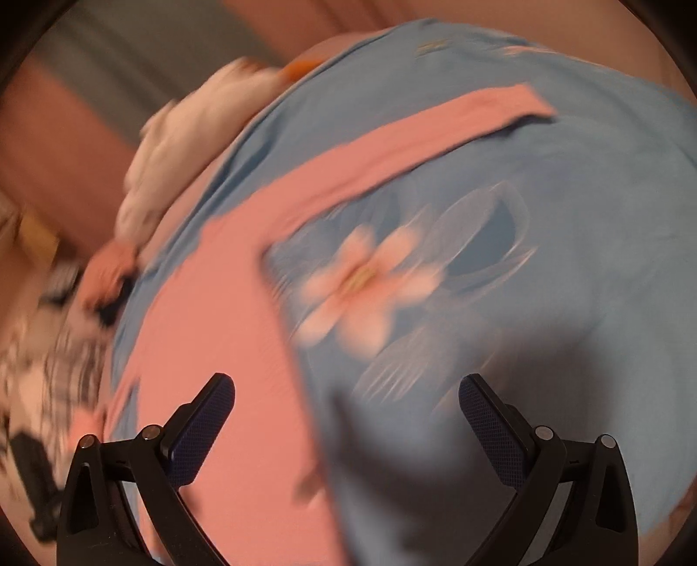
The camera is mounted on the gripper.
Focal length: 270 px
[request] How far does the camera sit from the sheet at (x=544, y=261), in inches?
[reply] about 4.4 inches
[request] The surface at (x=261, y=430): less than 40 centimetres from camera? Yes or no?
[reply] yes
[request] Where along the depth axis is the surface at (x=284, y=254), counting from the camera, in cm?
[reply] about 24.6 centimetres
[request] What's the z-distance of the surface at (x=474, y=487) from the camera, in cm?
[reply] about 8.7 centimetres
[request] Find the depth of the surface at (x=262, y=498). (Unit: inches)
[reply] about 5.1 inches
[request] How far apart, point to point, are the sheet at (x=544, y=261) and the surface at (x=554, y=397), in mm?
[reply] about 70 millimetres
